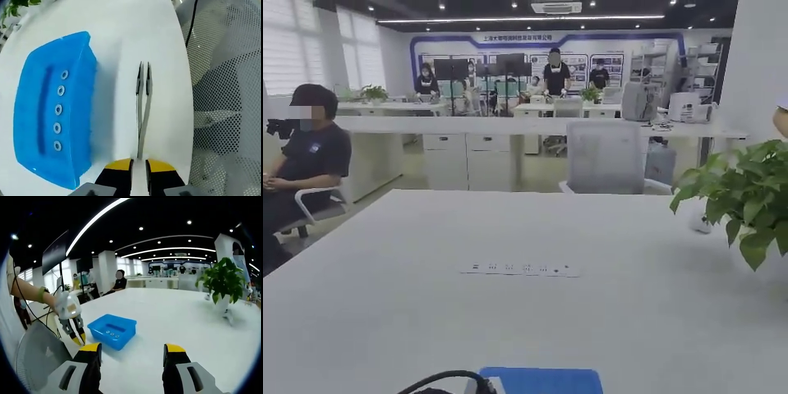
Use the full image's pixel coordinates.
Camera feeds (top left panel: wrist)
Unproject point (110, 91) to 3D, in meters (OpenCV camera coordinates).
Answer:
(-0.026, -0.009, 0.141)

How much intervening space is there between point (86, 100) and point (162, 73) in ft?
0.333

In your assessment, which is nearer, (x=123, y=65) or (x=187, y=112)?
(x=187, y=112)

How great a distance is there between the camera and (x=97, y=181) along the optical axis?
0.064 metres

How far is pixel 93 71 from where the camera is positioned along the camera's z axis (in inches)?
5.46

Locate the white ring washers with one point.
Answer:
[59,109]

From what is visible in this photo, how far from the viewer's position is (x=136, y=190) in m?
0.107

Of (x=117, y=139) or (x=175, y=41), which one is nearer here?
(x=117, y=139)

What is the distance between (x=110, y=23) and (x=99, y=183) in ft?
0.758

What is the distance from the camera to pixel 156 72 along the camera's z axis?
0.143 meters

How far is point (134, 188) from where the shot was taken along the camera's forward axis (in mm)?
109

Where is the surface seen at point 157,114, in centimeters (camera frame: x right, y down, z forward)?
(3.2, 2.0, 13.0)

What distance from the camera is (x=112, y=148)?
0.407 feet

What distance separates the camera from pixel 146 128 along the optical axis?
0.127m

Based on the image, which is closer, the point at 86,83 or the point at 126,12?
the point at 86,83

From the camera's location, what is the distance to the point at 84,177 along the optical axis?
0.379 feet

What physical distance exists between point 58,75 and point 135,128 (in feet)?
0.480

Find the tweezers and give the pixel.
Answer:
[137,87]

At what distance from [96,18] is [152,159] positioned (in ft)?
0.880
